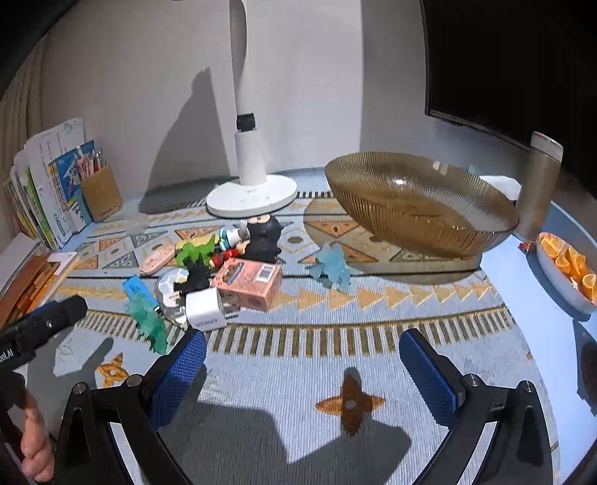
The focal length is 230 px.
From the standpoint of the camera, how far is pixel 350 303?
7.86 inches

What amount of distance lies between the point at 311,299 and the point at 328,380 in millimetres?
79

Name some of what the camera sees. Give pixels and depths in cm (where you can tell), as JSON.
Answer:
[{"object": "green dinosaur", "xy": [149, 322], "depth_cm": 14.6}, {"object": "amber glass bowl", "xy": [418, 203]}, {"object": "pink box", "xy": [248, 280], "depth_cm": 19.9}, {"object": "pale blue dinosaur", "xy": [334, 267], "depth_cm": 21.9}, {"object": "cylinder", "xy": [539, 186]}, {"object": "black figurine", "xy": [263, 236], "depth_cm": 24.0}]

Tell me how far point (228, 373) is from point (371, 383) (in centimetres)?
10.3

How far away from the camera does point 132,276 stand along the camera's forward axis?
9.41 inches

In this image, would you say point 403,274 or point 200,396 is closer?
point 200,396

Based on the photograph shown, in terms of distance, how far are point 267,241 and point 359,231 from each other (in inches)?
4.90

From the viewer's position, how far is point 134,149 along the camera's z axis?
399 millimetres

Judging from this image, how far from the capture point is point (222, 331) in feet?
0.592

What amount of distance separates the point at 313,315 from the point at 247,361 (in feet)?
0.222

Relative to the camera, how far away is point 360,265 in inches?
9.37

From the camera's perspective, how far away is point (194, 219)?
34.3 centimetres

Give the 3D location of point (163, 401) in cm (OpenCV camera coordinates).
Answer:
(-5.0, 5.0, 6.2)

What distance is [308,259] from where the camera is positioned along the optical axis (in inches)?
9.82

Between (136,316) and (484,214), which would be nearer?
(136,316)

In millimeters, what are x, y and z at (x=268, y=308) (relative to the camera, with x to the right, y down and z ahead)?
(-28, 39, 196)

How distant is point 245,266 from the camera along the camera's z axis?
21.2 cm

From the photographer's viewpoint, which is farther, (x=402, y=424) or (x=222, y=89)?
(x=222, y=89)
